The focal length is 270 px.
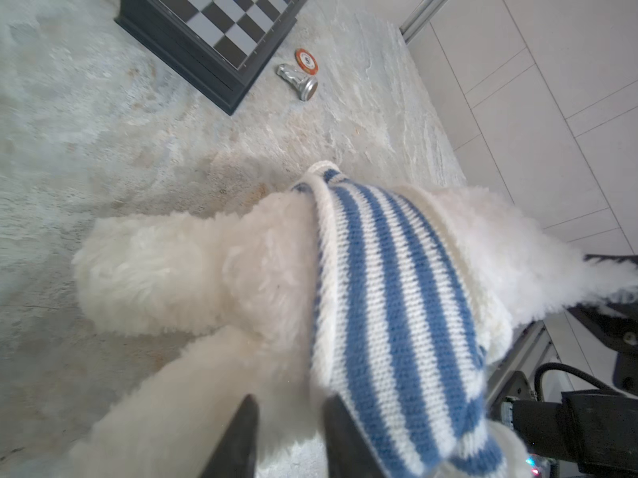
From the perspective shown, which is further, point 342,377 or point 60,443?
point 60,443

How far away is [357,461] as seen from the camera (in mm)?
61

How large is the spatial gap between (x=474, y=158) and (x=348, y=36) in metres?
0.403

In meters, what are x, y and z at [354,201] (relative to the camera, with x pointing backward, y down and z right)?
(-0.114, -0.014, 0.014)

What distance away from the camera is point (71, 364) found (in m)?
0.144

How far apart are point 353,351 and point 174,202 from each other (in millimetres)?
196

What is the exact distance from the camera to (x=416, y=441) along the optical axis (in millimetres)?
89

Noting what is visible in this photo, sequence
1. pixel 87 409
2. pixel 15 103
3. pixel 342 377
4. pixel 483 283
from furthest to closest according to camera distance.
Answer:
pixel 15 103 > pixel 87 409 > pixel 483 283 > pixel 342 377

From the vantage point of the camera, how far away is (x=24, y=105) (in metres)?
0.171

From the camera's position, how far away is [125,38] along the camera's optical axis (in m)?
0.238

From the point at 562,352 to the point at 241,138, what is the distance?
77.9 centimetres

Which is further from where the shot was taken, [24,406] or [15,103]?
[15,103]

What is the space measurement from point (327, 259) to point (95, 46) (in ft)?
0.917

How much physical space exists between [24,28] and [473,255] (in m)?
0.336

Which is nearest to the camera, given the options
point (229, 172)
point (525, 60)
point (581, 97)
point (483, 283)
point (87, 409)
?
point (483, 283)

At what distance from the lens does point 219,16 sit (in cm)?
27.1

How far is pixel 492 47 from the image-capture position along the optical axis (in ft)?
2.156

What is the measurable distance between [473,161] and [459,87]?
0.172 metres

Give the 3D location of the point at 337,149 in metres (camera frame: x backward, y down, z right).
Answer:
(-0.391, -0.117, 0.023)

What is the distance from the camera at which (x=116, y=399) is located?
0.499 ft

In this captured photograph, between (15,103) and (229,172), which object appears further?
(229,172)

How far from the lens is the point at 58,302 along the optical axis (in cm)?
14.9

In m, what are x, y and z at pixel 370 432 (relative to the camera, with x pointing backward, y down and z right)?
(-0.087, 0.060, 0.017)
